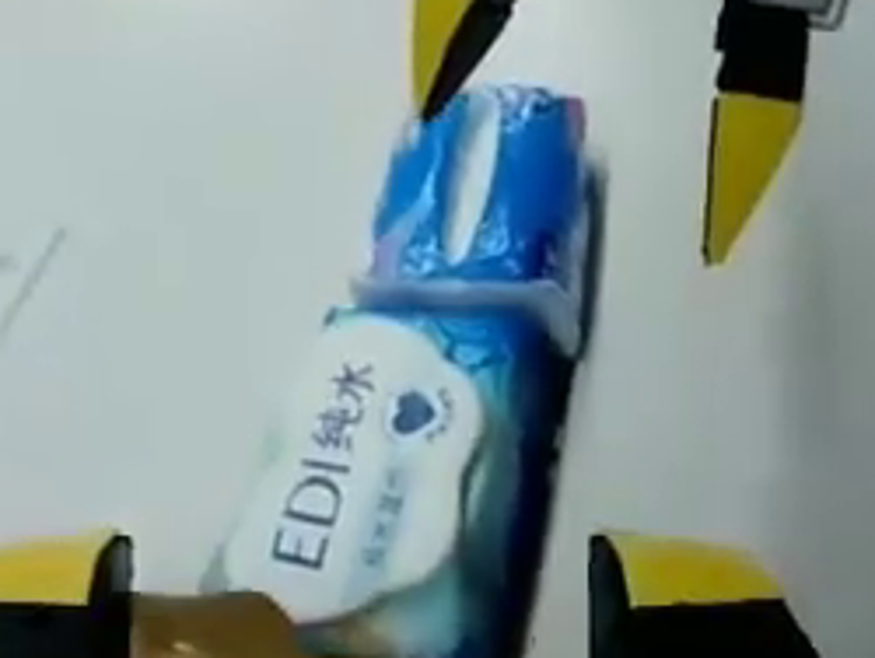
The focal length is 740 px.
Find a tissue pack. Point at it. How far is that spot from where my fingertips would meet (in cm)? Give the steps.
Where the fingertips would meet: at (326, 514), depth ≈ 12.4 cm
Tissue pack: at (484, 204), depth ≈ 30.0 cm
Forward = object depth − fingertip depth = 30.0 − 12.4 = 17.6 cm
Right of the fingertips ≈ 6.1 cm
Down from the fingertips ≈ -6.0 cm
Total distance = √(forward² + right² + down²) = √(17.6² + 6.1² + (-6.0)²) = 19.6 cm
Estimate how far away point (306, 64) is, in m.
0.528
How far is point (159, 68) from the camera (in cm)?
58.8
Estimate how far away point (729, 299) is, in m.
0.302
